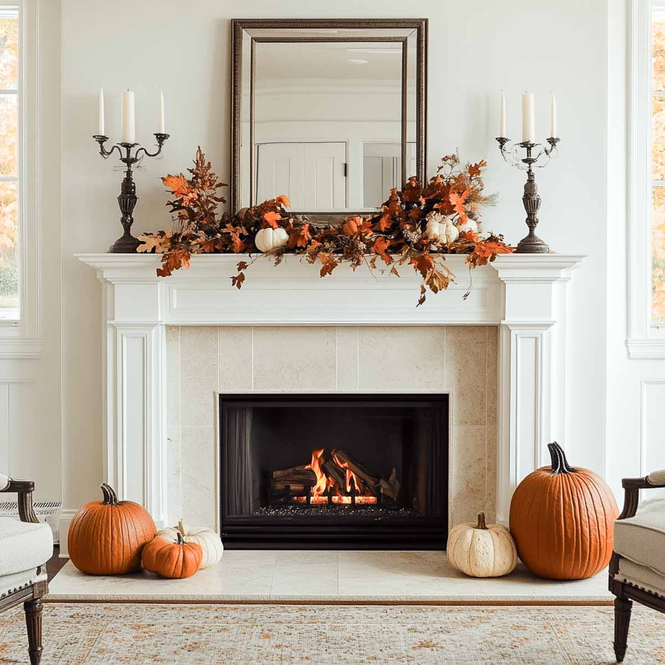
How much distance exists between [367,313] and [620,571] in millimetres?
1412

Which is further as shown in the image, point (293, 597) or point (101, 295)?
point (101, 295)

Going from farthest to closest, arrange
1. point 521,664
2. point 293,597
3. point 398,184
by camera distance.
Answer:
point 398,184
point 293,597
point 521,664

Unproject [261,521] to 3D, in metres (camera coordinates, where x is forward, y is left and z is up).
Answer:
(3.33, 0.32, -0.85)

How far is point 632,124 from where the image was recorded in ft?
11.6

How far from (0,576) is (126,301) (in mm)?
1336

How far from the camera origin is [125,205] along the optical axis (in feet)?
10.3

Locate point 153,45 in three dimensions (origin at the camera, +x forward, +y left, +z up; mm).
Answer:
(3260, 782, 1255)

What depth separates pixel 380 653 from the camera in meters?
2.32

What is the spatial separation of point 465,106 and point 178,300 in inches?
59.1

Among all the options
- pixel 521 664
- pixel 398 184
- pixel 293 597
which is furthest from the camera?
pixel 398 184

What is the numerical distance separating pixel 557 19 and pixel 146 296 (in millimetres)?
2140

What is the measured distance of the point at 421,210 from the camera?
3.01 m

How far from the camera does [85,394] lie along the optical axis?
10.9 feet

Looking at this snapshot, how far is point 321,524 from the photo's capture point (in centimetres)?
333

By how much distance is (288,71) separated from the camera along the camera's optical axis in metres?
3.25

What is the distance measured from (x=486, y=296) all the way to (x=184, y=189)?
1.33m

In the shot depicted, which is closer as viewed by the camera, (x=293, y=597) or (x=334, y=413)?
(x=293, y=597)

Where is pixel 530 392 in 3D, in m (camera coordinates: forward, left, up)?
(3.14, -0.83, -0.25)

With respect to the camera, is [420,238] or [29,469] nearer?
[420,238]

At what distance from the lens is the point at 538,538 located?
2846mm

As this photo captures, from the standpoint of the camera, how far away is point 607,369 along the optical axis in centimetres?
355

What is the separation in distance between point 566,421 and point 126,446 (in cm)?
192
